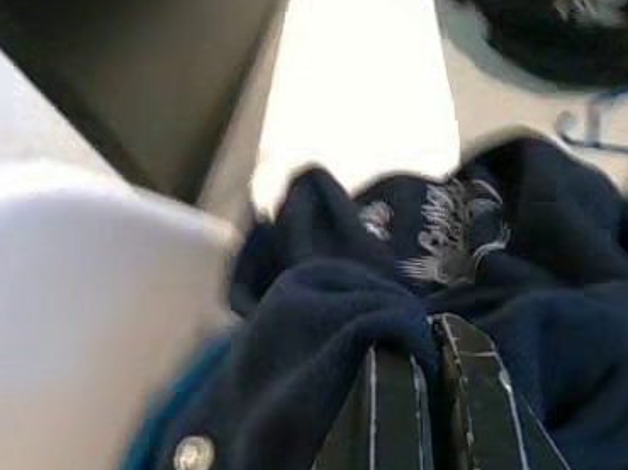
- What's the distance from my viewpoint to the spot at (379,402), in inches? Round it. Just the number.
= 3
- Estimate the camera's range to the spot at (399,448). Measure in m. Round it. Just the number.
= 0.07
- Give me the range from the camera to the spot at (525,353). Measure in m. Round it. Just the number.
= 0.12
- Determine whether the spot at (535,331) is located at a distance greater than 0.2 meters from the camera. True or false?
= False.
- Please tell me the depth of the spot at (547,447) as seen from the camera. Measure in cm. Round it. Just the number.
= 7
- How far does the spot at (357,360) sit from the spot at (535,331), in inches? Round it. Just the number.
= 2
